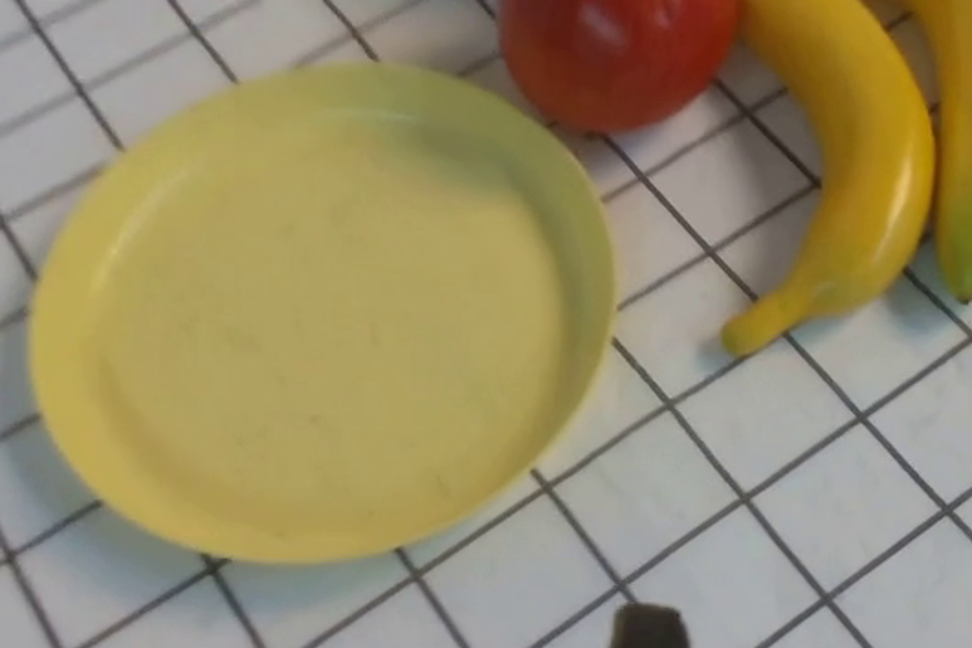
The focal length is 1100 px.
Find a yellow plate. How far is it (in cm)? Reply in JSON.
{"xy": [323, 312], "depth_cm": 36.6}
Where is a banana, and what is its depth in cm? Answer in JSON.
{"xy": [829, 50], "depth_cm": 36.7}
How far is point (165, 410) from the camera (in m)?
0.354
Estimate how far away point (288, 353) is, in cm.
36.1
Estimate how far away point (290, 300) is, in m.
0.369
